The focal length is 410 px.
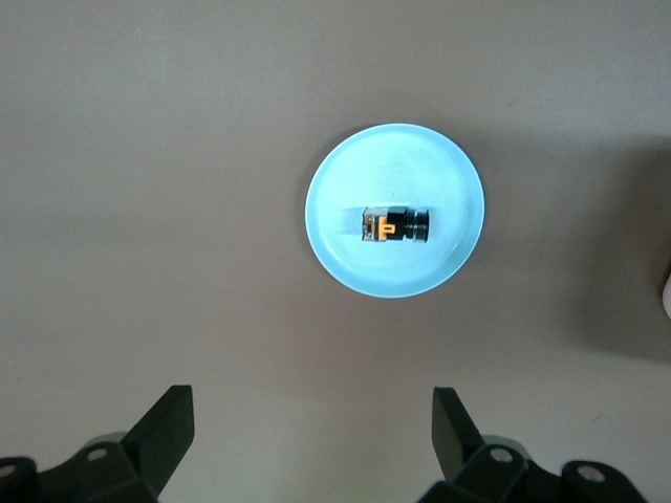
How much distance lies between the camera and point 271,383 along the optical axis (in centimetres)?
51.9

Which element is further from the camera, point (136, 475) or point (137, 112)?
point (137, 112)

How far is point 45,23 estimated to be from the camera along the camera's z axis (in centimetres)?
38.7

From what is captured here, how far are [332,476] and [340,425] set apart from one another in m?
0.090

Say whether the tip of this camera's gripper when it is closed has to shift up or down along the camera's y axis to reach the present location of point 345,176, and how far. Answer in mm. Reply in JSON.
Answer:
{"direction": "up", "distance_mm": 145}

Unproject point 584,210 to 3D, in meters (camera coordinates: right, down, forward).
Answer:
(0.266, -0.050, 0.436)

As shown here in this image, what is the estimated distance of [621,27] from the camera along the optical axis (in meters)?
0.378

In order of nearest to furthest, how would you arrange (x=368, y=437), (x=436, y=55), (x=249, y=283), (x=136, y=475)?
1. (x=136, y=475)
2. (x=436, y=55)
3. (x=249, y=283)
4. (x=368, y=437)

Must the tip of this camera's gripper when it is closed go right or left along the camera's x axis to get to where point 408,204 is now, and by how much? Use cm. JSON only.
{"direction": "right", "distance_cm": 8.5}

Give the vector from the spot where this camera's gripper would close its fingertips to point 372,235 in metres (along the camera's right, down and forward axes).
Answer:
(0.045, -0.083, 0.249)

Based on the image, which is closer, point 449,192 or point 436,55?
point 436,55

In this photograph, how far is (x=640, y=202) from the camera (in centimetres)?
43.2

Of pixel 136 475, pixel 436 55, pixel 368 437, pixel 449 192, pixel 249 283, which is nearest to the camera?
pixel 136 475

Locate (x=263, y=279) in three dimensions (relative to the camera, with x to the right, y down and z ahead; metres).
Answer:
(-0.087, 0.027, 0.472)

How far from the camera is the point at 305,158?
16.73 inches

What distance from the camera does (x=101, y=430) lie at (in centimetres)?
55.1

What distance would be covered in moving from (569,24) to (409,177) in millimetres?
203

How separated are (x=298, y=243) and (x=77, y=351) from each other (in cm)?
32.1

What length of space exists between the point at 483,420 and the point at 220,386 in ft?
1.139

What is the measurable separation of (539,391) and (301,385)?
0.304m

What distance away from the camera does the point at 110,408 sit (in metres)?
0.538

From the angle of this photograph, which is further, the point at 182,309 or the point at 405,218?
the point at 182,309

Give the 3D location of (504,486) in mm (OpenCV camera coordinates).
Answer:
(38, 53, 93)

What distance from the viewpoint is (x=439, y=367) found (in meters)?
0.506

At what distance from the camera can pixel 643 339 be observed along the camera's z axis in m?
0.486

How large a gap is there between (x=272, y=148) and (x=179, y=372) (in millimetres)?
308

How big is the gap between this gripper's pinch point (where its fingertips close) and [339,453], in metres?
0.443
